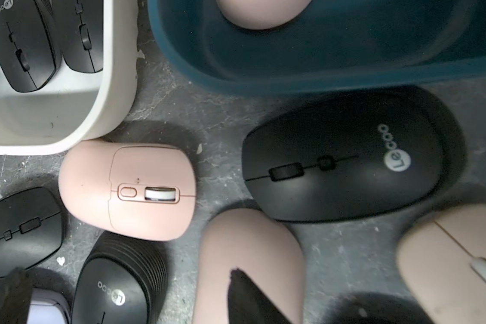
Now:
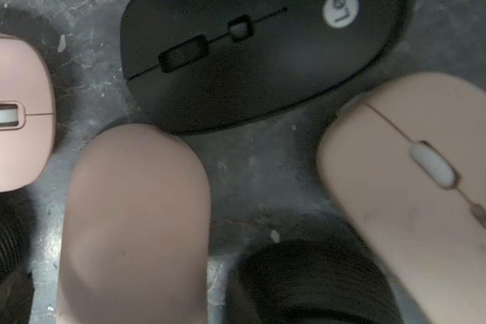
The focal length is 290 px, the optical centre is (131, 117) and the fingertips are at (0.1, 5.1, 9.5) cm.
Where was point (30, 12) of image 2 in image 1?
[180, 127]
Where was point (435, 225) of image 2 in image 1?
out of view
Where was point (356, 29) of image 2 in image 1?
[410, 173]
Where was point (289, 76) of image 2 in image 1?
[364, 196]
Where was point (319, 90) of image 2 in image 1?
[389, 208]
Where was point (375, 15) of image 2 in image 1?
[424, 166]
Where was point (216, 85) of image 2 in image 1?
[309, 194]
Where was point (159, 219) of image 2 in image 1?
[267, 278]
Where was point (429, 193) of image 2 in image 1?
out of view
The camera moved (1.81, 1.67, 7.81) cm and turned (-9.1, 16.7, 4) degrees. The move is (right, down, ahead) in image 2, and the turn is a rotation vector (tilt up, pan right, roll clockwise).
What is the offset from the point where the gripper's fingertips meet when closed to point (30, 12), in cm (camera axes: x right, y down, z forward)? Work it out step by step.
Same point in image 1: (180, 127)
Lens distortion: small, but non-square pixels can throw off triangulation
Estimated depth ≈ 12.7 cm
Right of the camera ≈ -4.4 cm
Down from the camera ≈ -4.3 cm
Offset = (right, down, depth) - fingertips = (-4.4, -4.3, 12.7) - (0.1, 5.1, 9.5) = (-4.5, -9.4, 3.2) cm
Would closing now pinch that exact spot? no
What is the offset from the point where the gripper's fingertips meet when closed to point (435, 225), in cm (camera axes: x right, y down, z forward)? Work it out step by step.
Same point in image 1: out of view, so can't triangulate
Estimated depth ≈ 9.2 cm
Right of the camera ≈ 9.7 cm
Down from the camera ≈ 3.2 cm
Offset = (right, down, depth) - fingertips = (9.7, 3.2, 9.2) - (0.1, 5.1, 9.5) = (9.6, -1.9, -0.3) cm
Would closing now pinch that exact spot? no
